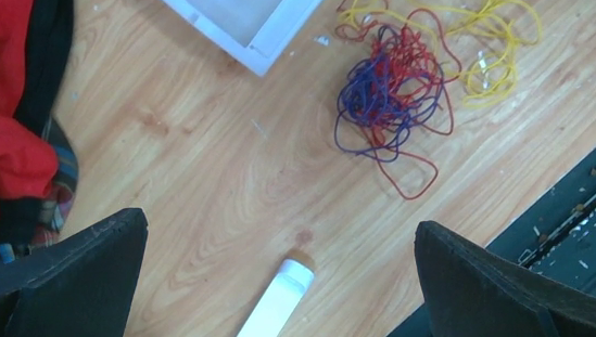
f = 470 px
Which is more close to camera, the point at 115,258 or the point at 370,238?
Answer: The point at 115,258.
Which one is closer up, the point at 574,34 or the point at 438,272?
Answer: The point at 438,272.
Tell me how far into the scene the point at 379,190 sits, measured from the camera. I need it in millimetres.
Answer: 412 mm.
